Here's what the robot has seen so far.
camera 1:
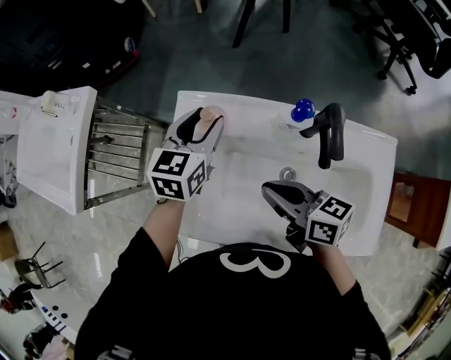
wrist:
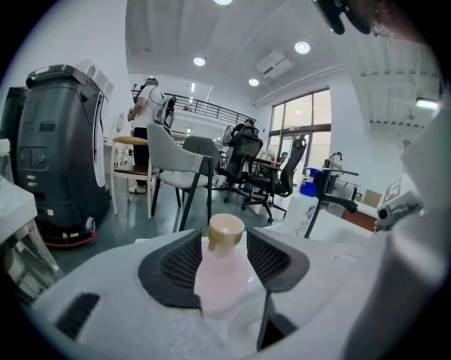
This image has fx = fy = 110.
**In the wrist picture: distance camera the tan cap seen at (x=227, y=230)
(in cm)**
Its depth is about 8.4 centimetres.

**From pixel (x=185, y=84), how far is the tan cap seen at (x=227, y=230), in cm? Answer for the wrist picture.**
approx 735.7 centimetres

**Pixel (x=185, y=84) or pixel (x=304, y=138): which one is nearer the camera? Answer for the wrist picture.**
Pixel (x=304, y=138), I think.

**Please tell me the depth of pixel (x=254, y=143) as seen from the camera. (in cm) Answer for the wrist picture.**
It's roughly 147.7 centimetres from the lens.

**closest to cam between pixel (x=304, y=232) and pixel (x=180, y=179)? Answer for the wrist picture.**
Pixel (x=304, y=232), by the look of it.

